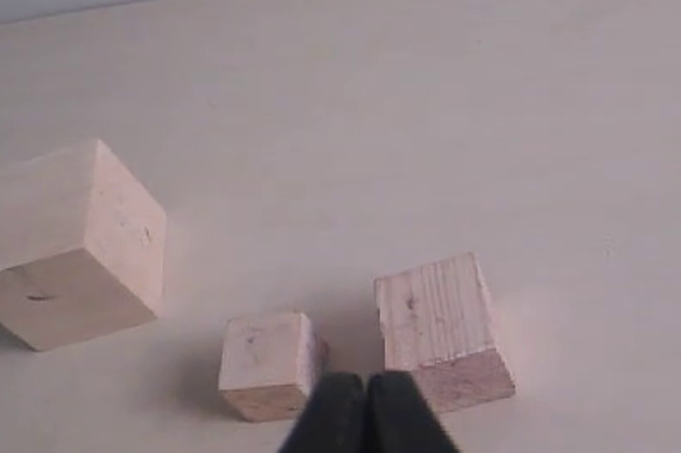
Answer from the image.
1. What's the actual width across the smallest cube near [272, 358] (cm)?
4.8 cm
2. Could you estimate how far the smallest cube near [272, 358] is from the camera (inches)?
15.7 in
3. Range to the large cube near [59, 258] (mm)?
434 mm
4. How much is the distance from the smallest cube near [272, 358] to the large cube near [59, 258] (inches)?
5.0 in
